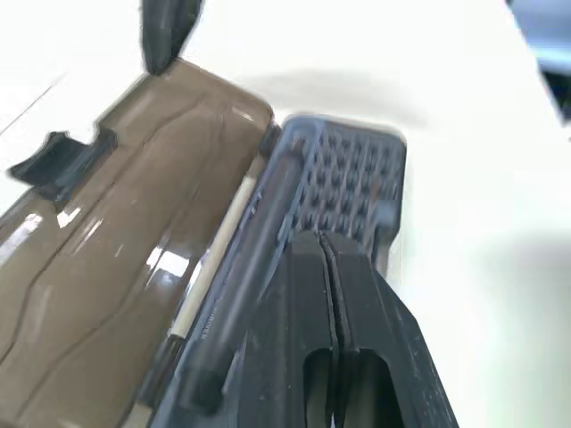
(1) Of the point at (62, 198) and the point at (15, 283), which lies nearer to the camera?
Solution: Looks like the point at (15, 283).
(2) What is the distance between the camera and the point at (26, 301)? In inches, please. Round it.
Solution: Approximately 6 inches.
(3) What distance separates the point at (156, 259) from the camera? In inches, please. Round it.
Solution: Estimated at 7 inches.
(4) When you look at this picture and think about how far things are from the camera, which would you say is nearer, the point at (20, 411) or the point at (37, 197)?
Solution: The point at (20, 411) is nearer.
(5) distance the point at (20, 411) and the point at (62, 198)
In inches, please. Round it.
Solution: That's roughly 4 inches.
(6) Could you check if the point at (197, 195) is closer to the camera than 20 inches? True or false?
Solution: True.
(7) Estimate the real-world distance between the point at (26, 301) and the point at (156, 259). In inches, please. Round it.
Solution: Roughly 2 inches.
